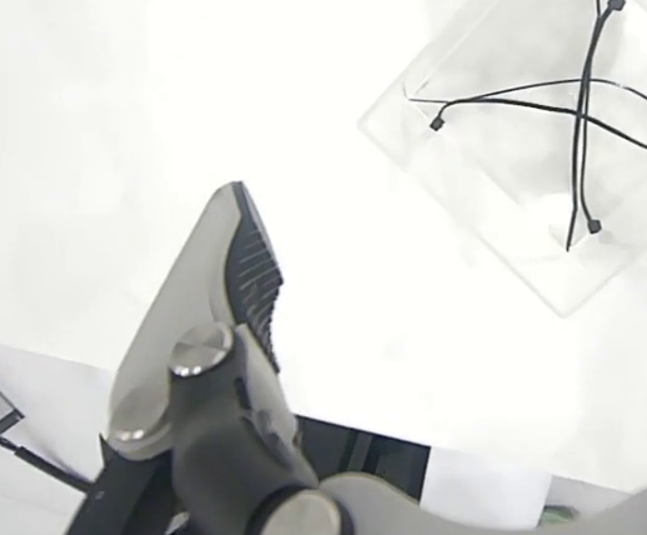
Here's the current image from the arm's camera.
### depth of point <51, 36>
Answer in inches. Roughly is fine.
10 inches

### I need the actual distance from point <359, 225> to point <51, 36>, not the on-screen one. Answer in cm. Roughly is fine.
15 centimetres

